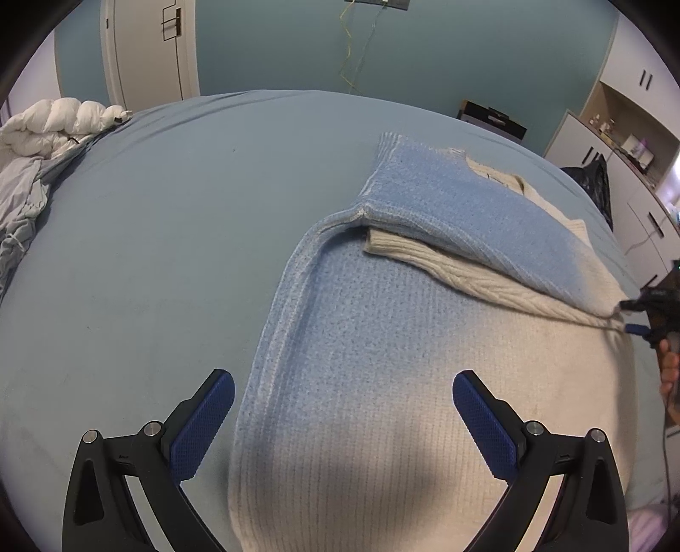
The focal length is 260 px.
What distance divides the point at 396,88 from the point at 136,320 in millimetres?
1567

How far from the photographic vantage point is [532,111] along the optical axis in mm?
1028

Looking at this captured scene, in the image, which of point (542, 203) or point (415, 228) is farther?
point (542, 203)

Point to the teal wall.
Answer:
(425, 51)

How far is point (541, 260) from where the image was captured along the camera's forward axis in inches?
9.84

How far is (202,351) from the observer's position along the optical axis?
0.174 m

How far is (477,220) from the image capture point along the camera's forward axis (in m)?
0.256

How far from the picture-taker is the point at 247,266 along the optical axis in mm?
217

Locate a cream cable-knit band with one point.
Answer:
(446,267)

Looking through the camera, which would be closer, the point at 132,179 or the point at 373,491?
the point at 373,491

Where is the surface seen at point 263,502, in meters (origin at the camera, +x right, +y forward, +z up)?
(-0.052, 0.122, -0.135)

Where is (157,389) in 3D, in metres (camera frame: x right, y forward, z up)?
(-0.140, 0.150, -0.072)

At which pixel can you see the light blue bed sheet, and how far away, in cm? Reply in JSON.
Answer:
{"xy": [161, 237], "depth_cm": 21.6}

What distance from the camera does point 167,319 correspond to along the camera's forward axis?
179mm

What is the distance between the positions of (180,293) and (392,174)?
0.247m

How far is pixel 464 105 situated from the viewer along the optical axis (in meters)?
1.094

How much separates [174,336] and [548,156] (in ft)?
6.996

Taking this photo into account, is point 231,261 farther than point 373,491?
Yes

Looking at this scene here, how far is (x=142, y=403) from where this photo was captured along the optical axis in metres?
0.141

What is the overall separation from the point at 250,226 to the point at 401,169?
0.183 metres
